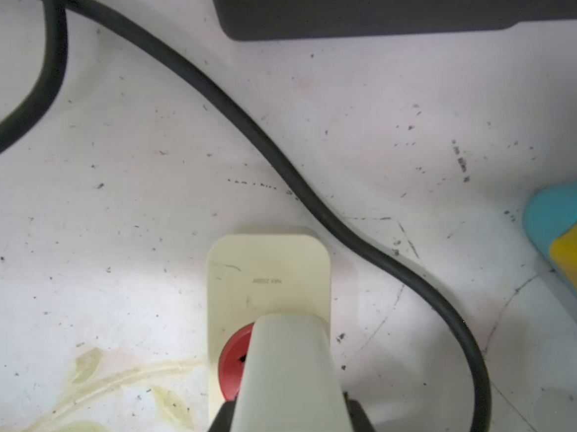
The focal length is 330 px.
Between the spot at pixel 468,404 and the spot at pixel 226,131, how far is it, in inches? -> 6.7 inches.
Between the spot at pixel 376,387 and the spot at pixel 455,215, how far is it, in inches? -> 3.4 inches.
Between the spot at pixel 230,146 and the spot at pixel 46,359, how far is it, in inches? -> 4.8 inches.
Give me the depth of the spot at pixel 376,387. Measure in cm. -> 15.7 centimetres.
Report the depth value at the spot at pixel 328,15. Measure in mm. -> 130 millimetres.
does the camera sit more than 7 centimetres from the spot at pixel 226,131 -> Yes.
